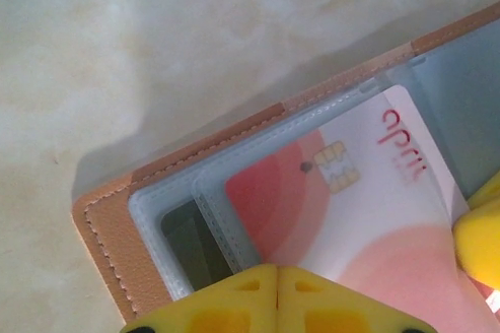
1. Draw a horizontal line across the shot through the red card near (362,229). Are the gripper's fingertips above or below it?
The gripper's fingertips appear below the red card near (362,229) in the shot.
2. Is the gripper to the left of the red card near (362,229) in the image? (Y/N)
Y
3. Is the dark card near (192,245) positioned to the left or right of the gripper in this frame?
Left, that's it.
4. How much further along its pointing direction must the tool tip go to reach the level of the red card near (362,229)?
Estimated 0.5 in.
